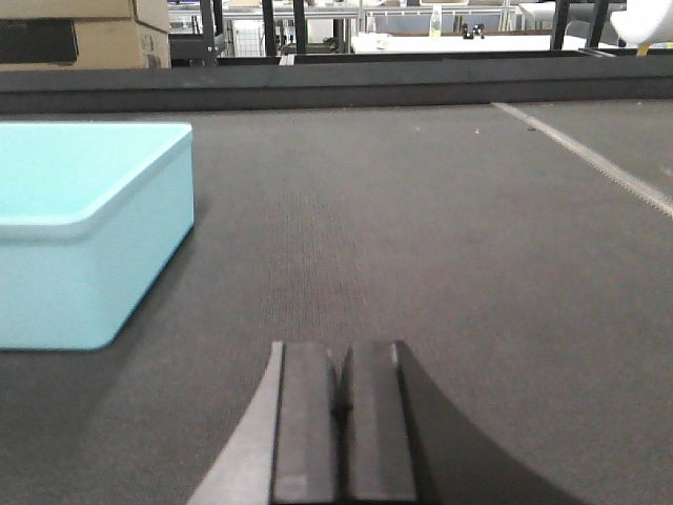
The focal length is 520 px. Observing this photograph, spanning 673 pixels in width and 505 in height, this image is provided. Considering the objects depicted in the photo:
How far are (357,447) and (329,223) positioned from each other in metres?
0.441

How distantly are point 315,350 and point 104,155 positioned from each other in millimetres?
472

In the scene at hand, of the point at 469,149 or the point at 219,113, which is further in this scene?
the point at 219,113

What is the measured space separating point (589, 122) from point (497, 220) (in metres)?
0.445

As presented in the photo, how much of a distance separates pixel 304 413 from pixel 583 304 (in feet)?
1.147

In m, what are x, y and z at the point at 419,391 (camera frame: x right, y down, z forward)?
(0.015, 0.028, 0.093)

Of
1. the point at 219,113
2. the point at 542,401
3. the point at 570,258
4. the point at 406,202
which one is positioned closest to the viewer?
the point at 542,401

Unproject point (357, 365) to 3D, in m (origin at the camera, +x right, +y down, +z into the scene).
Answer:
(0.004, 0.025, 0.100)

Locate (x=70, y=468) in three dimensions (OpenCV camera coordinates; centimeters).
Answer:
(-13.1, 11.6, 25.8)

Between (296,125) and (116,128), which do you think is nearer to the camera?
(116,128)

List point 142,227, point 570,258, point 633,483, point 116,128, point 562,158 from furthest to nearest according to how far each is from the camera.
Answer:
point 562,158 → point 116,128 → point 570,258 → point 142,227 → point 633,483

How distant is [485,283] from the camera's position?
411 millimetres

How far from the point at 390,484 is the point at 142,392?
26.7cm

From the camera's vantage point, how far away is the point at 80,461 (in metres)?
0.262

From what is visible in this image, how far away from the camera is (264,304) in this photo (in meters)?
0.389

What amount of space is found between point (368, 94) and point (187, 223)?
22.42 inches

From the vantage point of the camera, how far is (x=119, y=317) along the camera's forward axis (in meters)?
0.362

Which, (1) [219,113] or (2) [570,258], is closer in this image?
(2) [570,258]

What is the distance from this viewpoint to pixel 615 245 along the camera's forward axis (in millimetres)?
463

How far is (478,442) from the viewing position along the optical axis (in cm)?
7.9

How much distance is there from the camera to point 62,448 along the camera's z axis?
270 millimetres

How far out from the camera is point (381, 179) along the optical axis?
2.063ft

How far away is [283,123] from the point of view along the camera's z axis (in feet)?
2.868
